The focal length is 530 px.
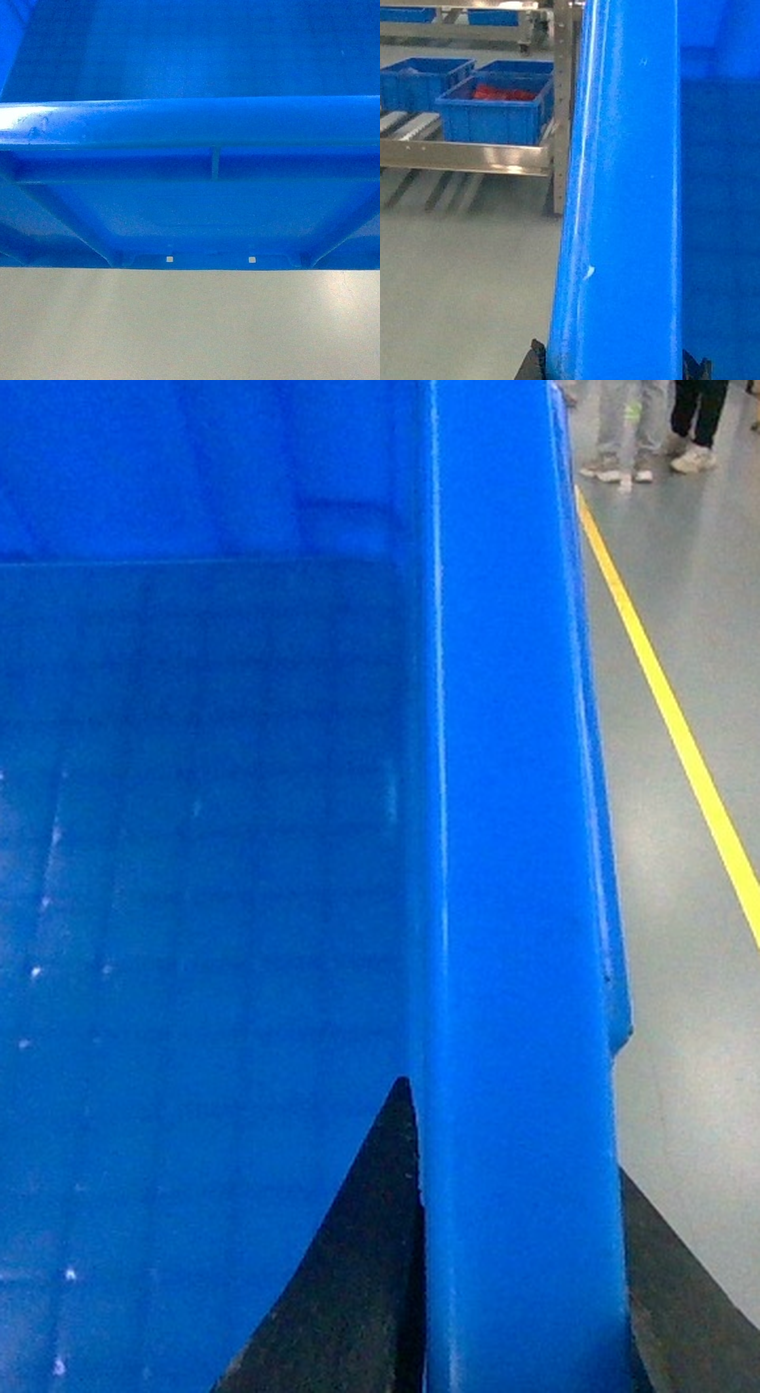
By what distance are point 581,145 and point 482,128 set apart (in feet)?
5.752

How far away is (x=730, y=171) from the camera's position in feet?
0.903

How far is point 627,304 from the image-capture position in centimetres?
7.9

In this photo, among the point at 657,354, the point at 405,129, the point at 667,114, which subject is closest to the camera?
the point at 657,354

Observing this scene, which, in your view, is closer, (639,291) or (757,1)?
(639,291)

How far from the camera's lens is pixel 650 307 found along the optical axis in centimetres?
7.8

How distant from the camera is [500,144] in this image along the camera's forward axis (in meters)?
1.828

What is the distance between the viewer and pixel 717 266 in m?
0.251

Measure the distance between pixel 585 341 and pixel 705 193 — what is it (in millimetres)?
205

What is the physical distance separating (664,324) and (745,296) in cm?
18.2

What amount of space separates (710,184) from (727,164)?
0.015 meters

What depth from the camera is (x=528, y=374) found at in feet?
0.266

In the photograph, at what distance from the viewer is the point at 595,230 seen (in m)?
0.085

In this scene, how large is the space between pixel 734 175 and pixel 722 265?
0.164 feet

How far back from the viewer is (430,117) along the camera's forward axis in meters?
2.298

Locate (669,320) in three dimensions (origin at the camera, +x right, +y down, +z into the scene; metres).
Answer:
(0.015, 0.019, 0.077)

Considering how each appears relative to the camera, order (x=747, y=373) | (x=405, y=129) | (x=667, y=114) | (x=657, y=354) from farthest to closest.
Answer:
(x=405, y=129) > (x=747, y=373) > (x=667, y=114) > (x=657, y=354)

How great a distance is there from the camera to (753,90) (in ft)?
0.965

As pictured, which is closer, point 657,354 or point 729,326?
point 657,354

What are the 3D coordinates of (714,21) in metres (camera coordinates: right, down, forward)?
(0.070, -0.081, 0.269)

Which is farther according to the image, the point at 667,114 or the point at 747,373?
the point at 747,373

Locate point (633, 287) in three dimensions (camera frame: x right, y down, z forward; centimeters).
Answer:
(1.0, 1.5, 8.0)
